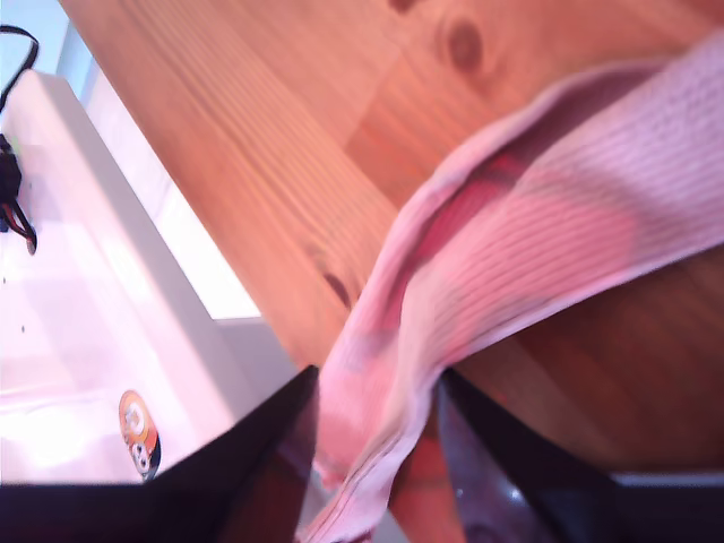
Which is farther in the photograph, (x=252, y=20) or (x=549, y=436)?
(x=252, y=20)

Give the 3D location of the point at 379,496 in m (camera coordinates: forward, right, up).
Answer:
(0.178, 0.003, -0.077)

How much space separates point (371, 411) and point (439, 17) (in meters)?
0.133

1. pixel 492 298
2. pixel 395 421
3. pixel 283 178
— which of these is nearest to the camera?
pixel 492 298

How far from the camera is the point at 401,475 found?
7.31 inches

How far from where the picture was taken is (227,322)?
0.251m

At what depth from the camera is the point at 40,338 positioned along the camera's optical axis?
357mm

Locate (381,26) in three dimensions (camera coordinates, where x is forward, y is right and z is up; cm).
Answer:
(18.2, 0.4, 8.8)

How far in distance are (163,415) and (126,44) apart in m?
0.213

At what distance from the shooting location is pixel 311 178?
0.208 m

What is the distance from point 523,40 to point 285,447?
129 millimetres

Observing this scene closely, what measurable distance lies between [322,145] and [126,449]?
0.202 m

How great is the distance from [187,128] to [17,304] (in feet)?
0.743

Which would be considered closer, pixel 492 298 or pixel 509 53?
pixel 492 298

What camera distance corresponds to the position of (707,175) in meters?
0.115

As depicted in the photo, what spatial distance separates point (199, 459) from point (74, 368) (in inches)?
11.31

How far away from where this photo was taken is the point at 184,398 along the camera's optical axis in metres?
0.248

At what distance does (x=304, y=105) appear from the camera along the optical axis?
208mm

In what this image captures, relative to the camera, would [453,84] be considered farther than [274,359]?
No

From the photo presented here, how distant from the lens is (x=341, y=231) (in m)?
0.199

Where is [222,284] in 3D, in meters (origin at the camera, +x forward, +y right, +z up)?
(0.254, -0.073, -0.005)

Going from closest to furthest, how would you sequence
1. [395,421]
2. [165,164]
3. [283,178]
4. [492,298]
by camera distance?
[492,298] → [395,421] → [283,178] → [165,164]

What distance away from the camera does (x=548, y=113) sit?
0.449ft
